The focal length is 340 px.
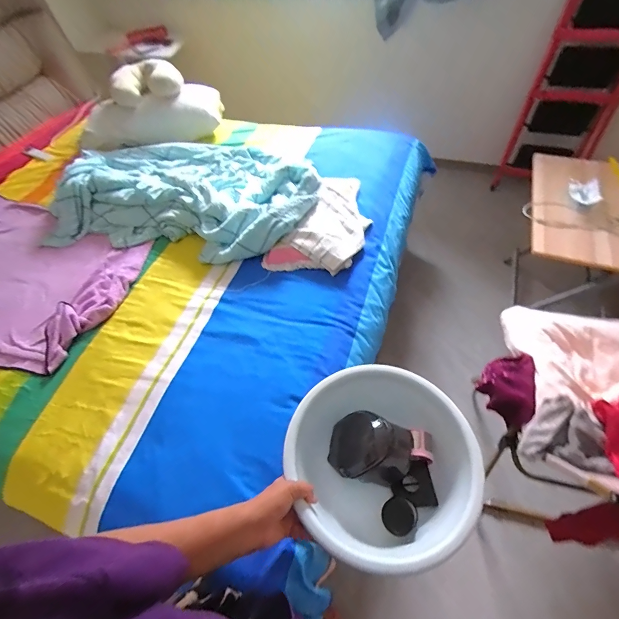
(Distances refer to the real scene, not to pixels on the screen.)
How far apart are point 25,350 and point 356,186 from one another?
1.258 metres

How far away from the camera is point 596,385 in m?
0.979

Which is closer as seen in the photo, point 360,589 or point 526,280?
point 360,589

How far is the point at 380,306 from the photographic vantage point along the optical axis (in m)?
1.069

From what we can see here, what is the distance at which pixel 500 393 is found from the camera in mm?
955

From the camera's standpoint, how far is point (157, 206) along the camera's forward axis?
1.279 meters

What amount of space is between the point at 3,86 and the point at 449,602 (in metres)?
2.658

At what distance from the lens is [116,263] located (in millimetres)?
1226

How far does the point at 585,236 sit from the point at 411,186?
0.658m

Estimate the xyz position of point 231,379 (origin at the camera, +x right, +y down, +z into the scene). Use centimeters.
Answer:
(-21.0, 18.9, 90.9)

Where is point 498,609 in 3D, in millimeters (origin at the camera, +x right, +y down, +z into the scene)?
(638, 1011, 1135)

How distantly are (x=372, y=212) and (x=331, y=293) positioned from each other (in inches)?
16.70

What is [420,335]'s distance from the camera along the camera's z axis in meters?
2.106

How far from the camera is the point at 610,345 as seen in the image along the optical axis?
1018 millimetres

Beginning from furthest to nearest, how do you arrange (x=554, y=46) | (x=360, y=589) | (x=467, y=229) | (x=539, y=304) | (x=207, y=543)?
(x=467, y=229), (x=554, y=46), (x=539, y=304), (x=360, y=589), (x=207, y=543)

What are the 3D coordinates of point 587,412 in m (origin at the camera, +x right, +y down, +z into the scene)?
(0.712, 0.263, 0.862)

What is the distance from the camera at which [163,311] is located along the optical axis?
1104mm

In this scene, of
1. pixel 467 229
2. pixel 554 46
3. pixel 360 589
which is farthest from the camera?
pixel 467 229

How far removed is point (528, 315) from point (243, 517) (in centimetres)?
105.5

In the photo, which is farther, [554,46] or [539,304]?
[554,46]

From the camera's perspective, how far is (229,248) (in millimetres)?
1136

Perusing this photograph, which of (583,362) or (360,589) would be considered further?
(360,589)

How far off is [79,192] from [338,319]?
3.557 feet
